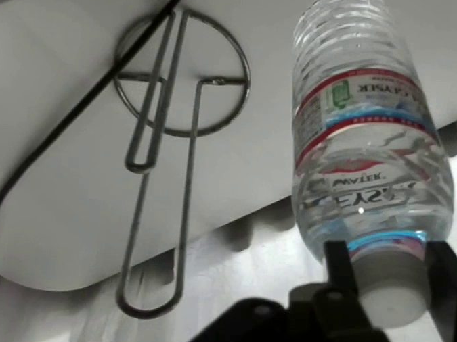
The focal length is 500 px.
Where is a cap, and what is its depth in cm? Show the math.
Pixel: (390, 269)
Edges: (386, 251), (400, 326)
Size in the image = sqrt((400 - 386)^2 + (326 - 251)^2) = 76 px
Physical size ≈ 2.5 cm
Depth = focal length * physical size / size in the image = 500 * 2.5 / 76 = 16.4 cm
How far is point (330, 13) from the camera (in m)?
0.255
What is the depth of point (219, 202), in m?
0.580
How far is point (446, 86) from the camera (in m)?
0.505
